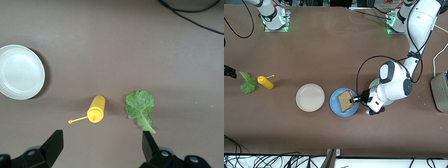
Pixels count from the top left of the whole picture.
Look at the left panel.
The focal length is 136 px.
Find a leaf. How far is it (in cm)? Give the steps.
Position in the image: (140, 107)
Edges: (139, 90), (140, 127)
Size in the image = √((140 - 139)² + (127 - 90)²) = 37 px
True size ≈ 13.8 cm
Distance from the camera = focal length × true size / size in the image = 136 × 13.8 / 37 = 50.7 cm
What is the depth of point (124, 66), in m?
0.500
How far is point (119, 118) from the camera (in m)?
0.534
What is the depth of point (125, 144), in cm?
55.2
